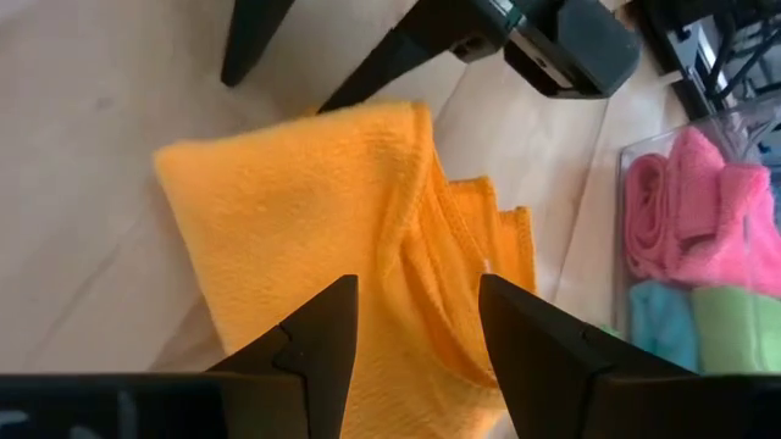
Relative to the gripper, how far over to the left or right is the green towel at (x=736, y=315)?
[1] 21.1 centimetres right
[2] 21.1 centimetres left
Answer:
1
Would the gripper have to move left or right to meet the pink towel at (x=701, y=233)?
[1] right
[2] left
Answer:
1
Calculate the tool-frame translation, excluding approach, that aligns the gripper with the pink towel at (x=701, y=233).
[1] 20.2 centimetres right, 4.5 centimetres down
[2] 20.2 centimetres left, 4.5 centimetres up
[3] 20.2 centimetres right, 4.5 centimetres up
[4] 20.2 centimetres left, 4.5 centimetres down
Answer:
1
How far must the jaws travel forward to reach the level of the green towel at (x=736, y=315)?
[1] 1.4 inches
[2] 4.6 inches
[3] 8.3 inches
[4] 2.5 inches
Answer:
2
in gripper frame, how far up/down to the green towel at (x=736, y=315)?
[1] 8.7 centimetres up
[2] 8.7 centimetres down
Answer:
2
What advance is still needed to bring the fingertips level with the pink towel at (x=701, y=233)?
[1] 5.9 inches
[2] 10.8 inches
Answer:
1
